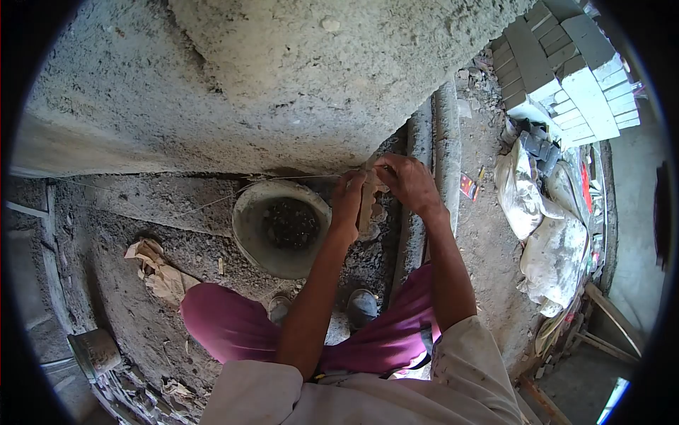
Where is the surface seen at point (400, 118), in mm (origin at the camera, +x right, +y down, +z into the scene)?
(67, -108, 217)

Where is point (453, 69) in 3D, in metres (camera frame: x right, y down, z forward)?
(0.082, -0.105, 0.113)

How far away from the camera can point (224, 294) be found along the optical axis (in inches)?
12.08

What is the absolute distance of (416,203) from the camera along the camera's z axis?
329mm

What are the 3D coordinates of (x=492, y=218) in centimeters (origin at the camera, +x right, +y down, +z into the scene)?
(69.9, 1.0, 81.7)

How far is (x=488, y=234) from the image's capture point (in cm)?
81.4

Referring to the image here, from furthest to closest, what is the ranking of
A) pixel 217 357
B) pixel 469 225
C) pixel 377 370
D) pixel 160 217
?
pixel 469 225
pixel 160 217
pixel 377 370
pixel 217 357

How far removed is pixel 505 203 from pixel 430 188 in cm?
72.6

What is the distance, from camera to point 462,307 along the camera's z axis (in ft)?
0.990

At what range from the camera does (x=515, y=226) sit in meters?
0.768

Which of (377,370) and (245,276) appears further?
(245,276)

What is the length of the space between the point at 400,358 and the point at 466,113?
100.9 cm

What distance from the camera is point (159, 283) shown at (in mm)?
639

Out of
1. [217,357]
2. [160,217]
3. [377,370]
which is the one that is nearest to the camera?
[217,357]

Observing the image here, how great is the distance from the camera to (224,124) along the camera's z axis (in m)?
0.247

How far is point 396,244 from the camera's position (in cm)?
71.0

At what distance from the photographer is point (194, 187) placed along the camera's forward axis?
2.026 feet

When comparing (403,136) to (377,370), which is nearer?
(377,370)

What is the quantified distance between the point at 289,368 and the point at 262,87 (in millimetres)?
353

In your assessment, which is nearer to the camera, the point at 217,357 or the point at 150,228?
the point at 217,357

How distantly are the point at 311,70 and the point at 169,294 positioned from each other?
3.132 ft

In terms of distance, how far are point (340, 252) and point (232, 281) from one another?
0.512 meters

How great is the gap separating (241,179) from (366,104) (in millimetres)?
568
